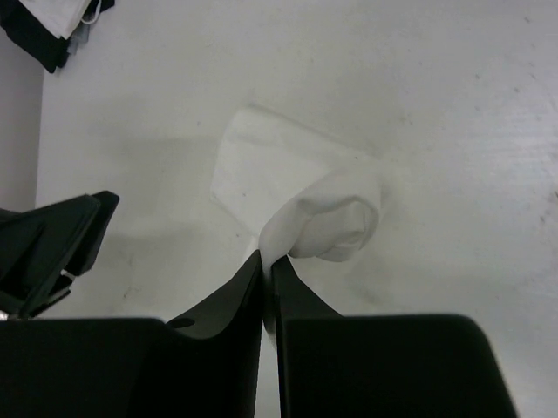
camera to the spot at (193, 92) distance pls 393 millimetres.
quick check: the spot at (426, 117) or the spot at (126, 86) closer to cam? The spot at (426, 117).
Quick one: the spot at (10, 93) nearer the lens than the spot at (124, 95)? Write 1 for yes and 0 for no. 0
What's the straight distance from the spot at (126, 86) over to the spot at (193, 92)? 133 millimetres.
Can you tell how far the spot at (284, 161) is from the camera? 325 millimetres.
How far from the camera would you say the spot at (70, 39) is? 526 millimetres.
